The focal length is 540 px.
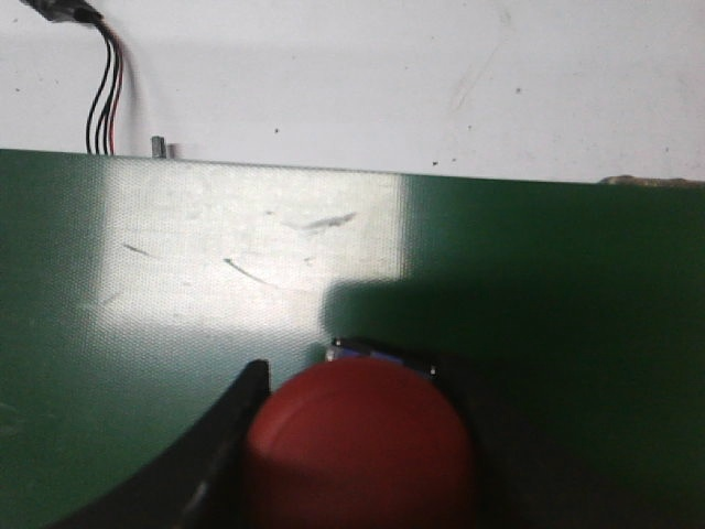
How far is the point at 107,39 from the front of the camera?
254 mm

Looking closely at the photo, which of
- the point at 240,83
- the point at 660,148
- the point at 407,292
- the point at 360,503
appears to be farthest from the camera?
the point at 240,83

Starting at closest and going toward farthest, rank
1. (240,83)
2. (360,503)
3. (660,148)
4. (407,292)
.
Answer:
(360,503) < (407,292) < (660,148) < (240,83)

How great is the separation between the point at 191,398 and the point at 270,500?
89mm

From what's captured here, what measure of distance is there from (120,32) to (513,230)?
0.210 metres

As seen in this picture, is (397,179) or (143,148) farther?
(143,148)

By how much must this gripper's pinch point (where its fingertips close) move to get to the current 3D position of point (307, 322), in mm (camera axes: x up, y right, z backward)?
(11, -15, -45)

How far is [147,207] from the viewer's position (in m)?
0.170

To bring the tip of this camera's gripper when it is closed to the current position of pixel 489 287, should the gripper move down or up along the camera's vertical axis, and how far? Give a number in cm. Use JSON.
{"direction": "up", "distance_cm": 2.2}

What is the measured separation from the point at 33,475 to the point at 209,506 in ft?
0.415

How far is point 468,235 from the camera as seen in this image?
0.161m

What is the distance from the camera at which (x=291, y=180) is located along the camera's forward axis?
167 mm

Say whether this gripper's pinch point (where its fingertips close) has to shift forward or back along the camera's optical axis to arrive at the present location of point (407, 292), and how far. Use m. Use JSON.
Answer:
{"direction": "forward", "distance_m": 0.043}

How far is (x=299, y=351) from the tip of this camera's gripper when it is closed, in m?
0.048

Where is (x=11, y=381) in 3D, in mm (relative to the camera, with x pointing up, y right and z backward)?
(-40, -106, -168)

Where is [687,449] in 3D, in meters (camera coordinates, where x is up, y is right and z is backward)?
(-0.054, 0.091, -0.149)

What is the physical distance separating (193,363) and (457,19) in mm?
187

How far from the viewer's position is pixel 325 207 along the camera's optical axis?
0.543 ft

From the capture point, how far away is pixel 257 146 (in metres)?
0.244

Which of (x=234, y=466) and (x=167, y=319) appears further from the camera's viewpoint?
(x=167, y=319)

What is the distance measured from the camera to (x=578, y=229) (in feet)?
0.521

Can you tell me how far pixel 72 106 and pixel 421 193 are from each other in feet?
0.600

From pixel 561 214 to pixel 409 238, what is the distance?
1.77 inches

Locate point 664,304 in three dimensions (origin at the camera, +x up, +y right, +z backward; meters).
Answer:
(-0.015, 0.088, -0.154)

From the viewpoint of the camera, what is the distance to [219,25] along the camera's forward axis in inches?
10.02

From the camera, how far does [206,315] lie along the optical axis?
0.542ft
